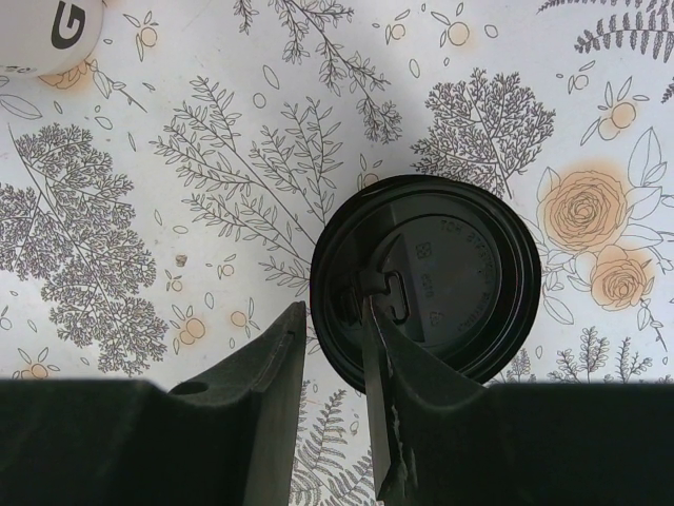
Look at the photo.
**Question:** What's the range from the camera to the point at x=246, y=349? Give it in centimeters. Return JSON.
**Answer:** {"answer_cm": 9.8}

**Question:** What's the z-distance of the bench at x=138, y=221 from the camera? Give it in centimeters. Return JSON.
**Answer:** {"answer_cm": 20.3}

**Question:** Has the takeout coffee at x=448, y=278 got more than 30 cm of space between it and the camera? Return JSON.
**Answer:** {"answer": false}

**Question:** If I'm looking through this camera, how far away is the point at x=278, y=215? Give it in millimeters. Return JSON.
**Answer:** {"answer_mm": 199}

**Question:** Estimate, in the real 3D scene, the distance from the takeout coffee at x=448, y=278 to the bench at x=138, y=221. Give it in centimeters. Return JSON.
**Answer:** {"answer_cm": 15.1}

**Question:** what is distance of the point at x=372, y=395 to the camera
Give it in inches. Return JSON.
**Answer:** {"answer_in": 4.2}

